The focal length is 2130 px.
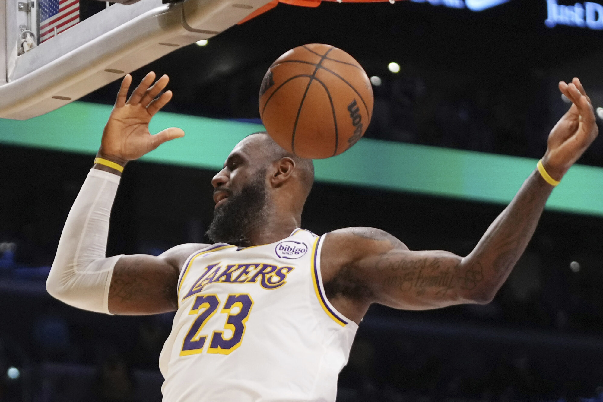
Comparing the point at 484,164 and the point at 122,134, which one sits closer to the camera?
the point at 122,134

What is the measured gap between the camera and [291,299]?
24.5 feet

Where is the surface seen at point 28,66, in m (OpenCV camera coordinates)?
(-0.96, -0.47, 7.46)

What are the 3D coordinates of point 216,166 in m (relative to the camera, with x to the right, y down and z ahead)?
(-0.89, -0.36, 22.30)

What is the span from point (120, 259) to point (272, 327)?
4.13ft

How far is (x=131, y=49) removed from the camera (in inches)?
256

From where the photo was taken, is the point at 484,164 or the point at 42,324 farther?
the point at 484,164

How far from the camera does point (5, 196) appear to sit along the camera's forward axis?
20.6 m

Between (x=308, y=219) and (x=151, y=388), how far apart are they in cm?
474

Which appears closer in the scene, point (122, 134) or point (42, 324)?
point (122, 134)

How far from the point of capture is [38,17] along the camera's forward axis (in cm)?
766

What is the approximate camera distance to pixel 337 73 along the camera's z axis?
7508 millimetres

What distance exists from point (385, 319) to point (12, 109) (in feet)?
52.8

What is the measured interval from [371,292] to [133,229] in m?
14.2

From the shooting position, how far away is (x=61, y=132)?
21.1 m

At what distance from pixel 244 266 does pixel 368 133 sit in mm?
15996

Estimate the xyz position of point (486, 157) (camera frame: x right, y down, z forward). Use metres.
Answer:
(2.12, -0.50, 24.51)

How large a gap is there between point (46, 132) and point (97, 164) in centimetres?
1280

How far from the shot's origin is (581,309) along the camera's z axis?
2531 cm

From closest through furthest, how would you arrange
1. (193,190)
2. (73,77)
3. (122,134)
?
(73,77), (122,134), (193,190)

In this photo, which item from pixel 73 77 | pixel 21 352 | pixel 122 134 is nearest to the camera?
pixel 73 77

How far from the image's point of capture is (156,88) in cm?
797

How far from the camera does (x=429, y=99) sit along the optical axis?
24.6 m
